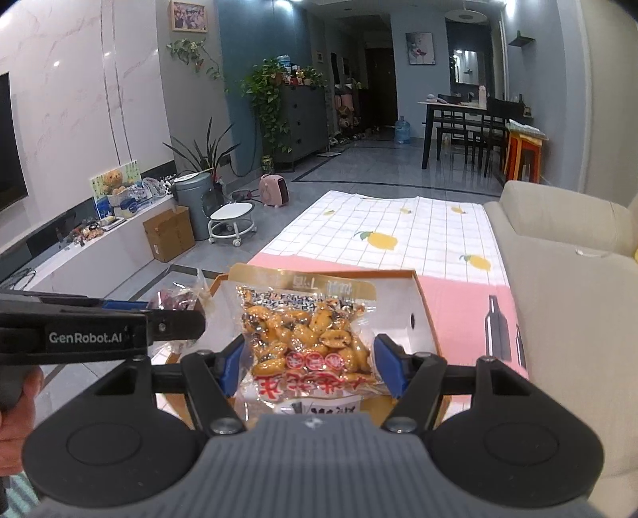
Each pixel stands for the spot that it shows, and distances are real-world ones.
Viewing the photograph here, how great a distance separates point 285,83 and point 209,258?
219.1 cm

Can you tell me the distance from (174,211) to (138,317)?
1715mm

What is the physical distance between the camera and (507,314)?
17.65 inches

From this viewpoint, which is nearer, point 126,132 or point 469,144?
point 126,132

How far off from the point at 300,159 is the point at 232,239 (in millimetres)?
1833

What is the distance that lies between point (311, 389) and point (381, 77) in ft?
19.290

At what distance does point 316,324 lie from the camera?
0.140 metres

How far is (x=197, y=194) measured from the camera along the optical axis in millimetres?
1625

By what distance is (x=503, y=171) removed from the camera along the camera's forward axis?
2.507 m

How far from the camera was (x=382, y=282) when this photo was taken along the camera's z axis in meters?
0.410

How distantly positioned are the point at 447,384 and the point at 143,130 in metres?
2.152

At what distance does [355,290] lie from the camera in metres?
0.155

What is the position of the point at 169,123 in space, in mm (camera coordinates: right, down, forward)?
(-1049, -1050, 1789)

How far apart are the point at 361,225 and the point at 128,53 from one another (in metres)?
1.903

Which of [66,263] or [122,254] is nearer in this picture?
[66,263]

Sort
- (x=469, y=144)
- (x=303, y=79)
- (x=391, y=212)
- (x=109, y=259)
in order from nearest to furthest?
(x=391, y=212), (x=109, y=259), (x=303, y=79), (x=469, y=144)

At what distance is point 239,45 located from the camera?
2.199 m

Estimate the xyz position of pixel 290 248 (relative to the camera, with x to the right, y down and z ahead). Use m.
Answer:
(-0.060, -0.051, 0.725)

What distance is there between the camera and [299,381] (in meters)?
0.122

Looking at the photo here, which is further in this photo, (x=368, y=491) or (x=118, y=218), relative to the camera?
(x=118, y=218)

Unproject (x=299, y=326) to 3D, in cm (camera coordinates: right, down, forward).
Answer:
(-0.7, 2.6, 13.8)

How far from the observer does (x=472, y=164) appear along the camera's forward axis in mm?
3050

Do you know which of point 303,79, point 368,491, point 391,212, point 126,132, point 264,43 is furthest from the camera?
point 303,79
